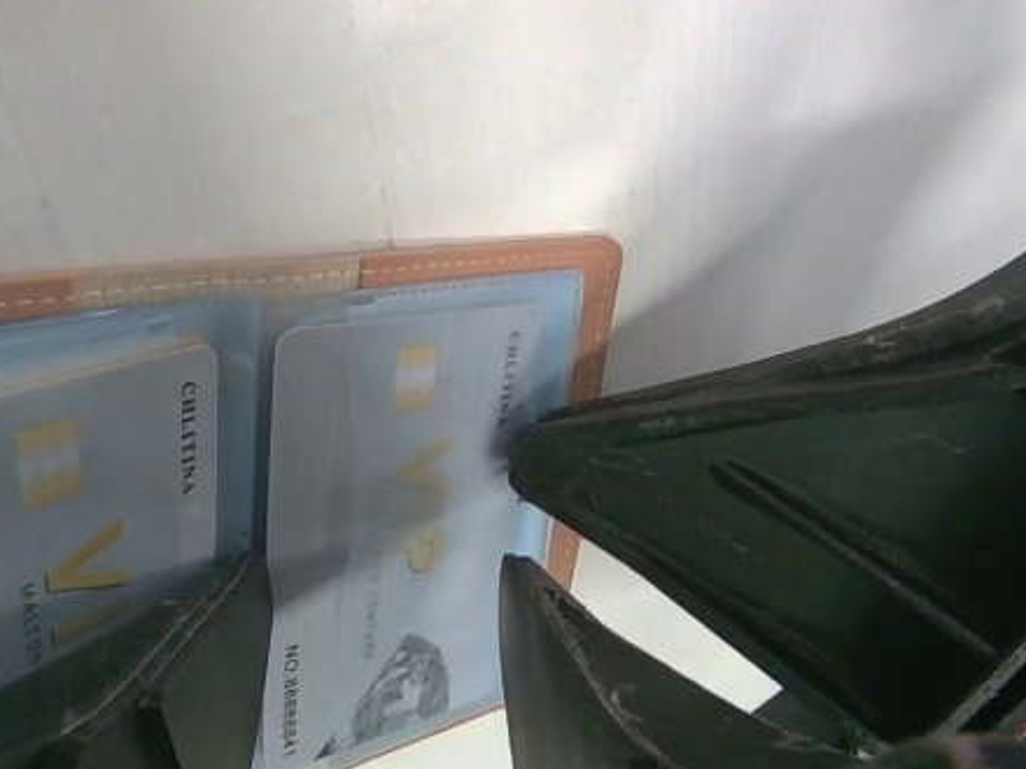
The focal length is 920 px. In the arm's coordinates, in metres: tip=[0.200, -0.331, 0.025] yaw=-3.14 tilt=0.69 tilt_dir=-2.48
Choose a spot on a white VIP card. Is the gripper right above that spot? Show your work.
White VIP card: pixel (392, 513)
Where the gripper would land: (341, 530)
Error right in the picture ≈ 0.011 m
Error up in the picture ≈ 0.000 m
Picture right, in the arm's axes = (cos(yaw), sin(yaw)) = (cos(-3.14), sin(-3.14)) = (-1.000, -0.002)
Picture up, in the arm's axes = (-sin(yaw), cos(yaw)) = (0.002, -1.000)
Move = error right * picture right + error up * picture up = 0.011 * (-1.000, -0.002) + 0.000 * (0.002, -1.000) = (-0.011, 0.000) m
New position = tip + move = (0.200, -0.331) + (-0.011, 0.000) = (0.189, -0.331) m
Distance to move = sqrt((-0.011)^2 + 0.000^2) = 0.011 m
Lined up (within 0.02 m)? 0.011 < 0.02, so yes
